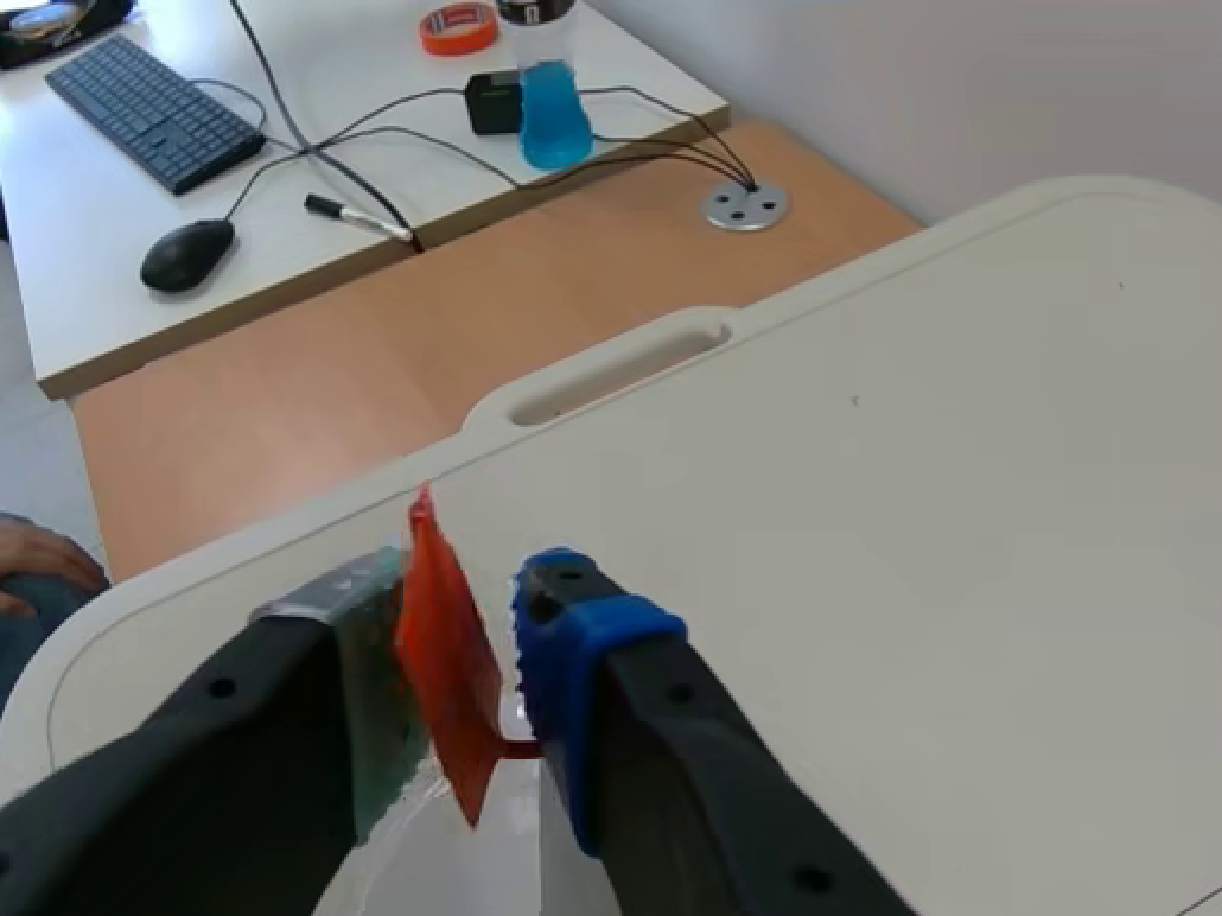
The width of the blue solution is 0.06 m.
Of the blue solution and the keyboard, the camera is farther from the keyboard.
